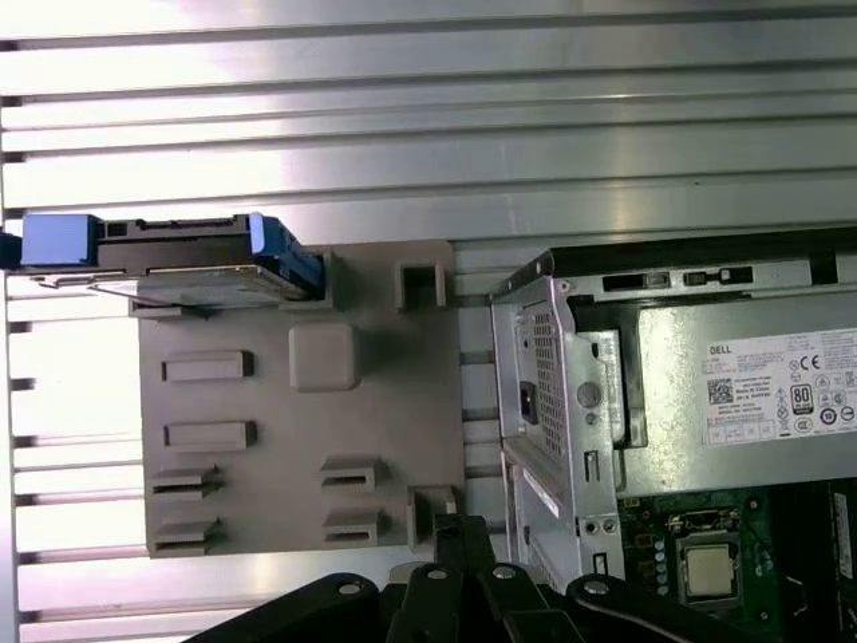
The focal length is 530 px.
The blue bracket @ x=58, y=240 is how far from the camera in cm? Answer: about 20.9 centimeters
will need to grip the blue bracket @ x=58, y=240, how wide is it
(in cm) Answer: about 2.7 centimeters
